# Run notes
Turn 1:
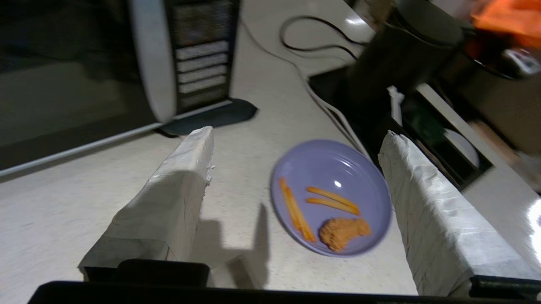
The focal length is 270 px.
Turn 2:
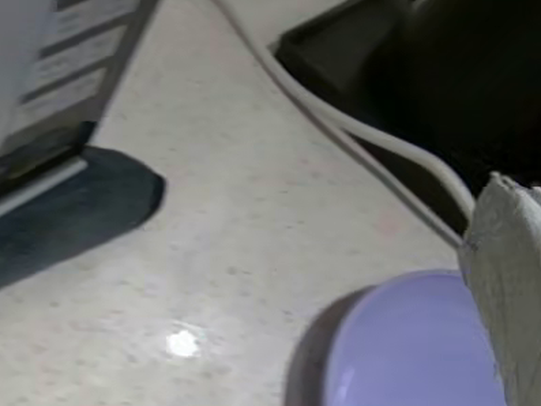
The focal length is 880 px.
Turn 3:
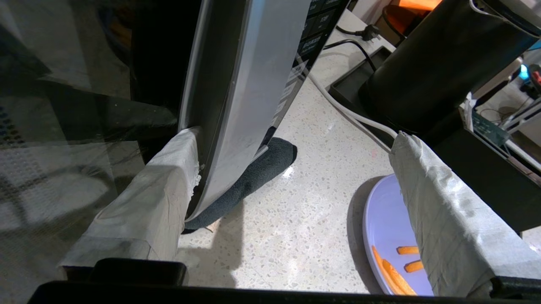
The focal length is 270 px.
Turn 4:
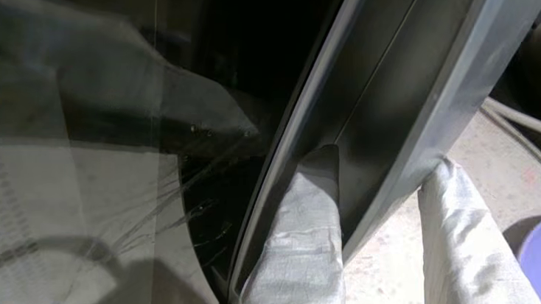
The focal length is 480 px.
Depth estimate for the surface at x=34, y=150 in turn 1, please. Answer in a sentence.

Seen from the camera, the surface at x=34, y=150 in turn 1 lies at a depth of 30.9 centimeters.

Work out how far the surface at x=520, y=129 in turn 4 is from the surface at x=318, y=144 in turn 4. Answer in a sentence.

Between the surface at x=520, y=129 in turn 4 and the surface at x=318, y=144 in turn 4, the distance is 29.2 centimeters.

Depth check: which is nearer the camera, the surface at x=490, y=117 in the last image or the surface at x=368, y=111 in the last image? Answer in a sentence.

Between the surface at x=490, y=117 in the last image and the surface at x=368, y=111 in the last image, the one closer to the camera is the surface at x=368, y=111 in the last image.

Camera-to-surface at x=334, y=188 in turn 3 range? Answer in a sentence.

The surface at x=334, y=188 in turn 3 has a depth from the camera of 30.8 centimeters.

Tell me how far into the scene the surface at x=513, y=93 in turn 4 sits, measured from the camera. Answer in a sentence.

The estimated depth of the surface at x=513, y=93 in turn 4 from the camera is 38.0 centimeters.

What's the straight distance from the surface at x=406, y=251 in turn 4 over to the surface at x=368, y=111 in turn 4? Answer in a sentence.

A straight line from the surface at x=406, y=251 in turn 4 to the surface at x=368, y=111 in turn 4 would be 17.4 centimeters long.

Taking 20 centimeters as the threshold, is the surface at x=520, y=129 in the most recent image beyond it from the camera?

yes

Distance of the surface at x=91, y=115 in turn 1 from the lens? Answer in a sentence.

The z-distance from the camera to the surface at x=91, y=115 in turn 1 is 31.8 centimeters.

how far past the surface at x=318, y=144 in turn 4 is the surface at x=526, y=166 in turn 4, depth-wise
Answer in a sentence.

Depth-wise, the surface at x=526, y=166 in turn 4 exceeds the surface at x=318, y=144 in turn 4 by 20.3 centimeters.

